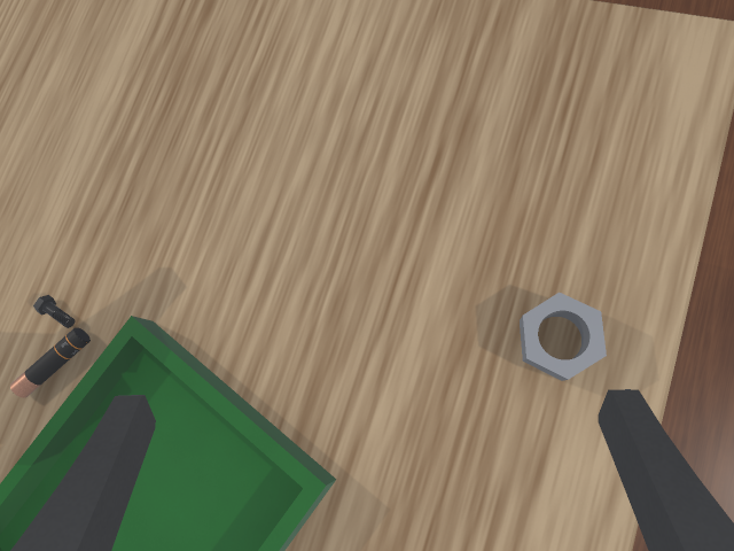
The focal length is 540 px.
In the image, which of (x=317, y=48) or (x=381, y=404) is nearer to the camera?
(x=381, y=404)

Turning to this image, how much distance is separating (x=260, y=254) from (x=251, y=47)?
0.12 meters

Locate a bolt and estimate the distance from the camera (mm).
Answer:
(53,311), 286 mm

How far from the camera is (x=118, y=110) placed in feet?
1.04

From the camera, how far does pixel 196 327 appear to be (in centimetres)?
27.8

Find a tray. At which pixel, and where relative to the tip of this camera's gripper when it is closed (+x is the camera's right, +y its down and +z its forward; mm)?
(184, 460), offset (-90, 63, 153)

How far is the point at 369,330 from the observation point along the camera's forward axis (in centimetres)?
26.1

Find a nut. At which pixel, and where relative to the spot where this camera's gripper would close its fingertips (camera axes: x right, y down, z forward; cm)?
(585, 326), offset (9.2, -0.4, 12.4)

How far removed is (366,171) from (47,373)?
7.68 inches

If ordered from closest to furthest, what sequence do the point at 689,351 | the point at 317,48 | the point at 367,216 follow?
the point at 367,216 < the point at 317,48 < the point at 689,351

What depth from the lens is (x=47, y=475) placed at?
271mm

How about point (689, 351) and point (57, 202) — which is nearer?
point (57, 202)

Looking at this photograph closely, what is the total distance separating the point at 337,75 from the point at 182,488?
0.742ft

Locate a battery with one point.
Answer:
(49, 363)

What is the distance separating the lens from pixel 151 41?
0.32 metres

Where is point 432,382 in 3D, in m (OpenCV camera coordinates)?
(0.031, 0.050, 0.250)

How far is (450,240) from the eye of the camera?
264 millimetres

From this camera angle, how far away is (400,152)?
0.916ft

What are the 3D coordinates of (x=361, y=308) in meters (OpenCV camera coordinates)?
(-0.003, 0.016, 0.264)

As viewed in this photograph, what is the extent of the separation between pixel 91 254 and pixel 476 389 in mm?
219

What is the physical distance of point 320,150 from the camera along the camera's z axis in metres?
0.29
